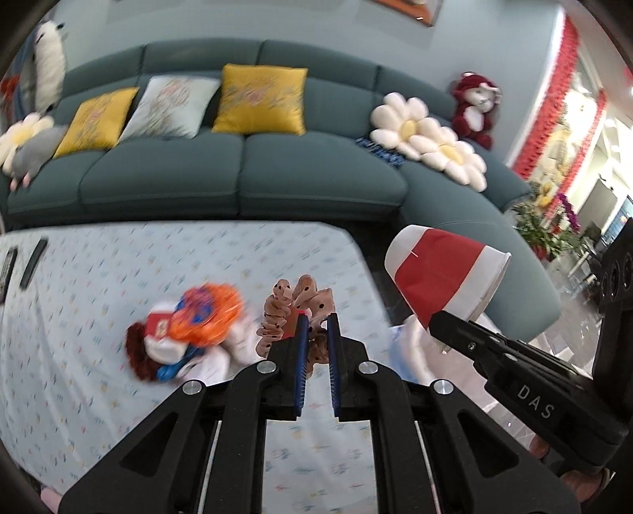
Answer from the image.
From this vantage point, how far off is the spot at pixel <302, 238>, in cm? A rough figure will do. 52 centimeters
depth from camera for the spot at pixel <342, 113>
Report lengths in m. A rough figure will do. 1.19 meters
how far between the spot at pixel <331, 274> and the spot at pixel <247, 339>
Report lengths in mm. 213 millimeters
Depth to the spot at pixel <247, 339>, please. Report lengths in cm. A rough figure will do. 31 centimeters
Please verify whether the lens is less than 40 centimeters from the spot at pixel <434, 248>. yes
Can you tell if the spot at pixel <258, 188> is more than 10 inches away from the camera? yes
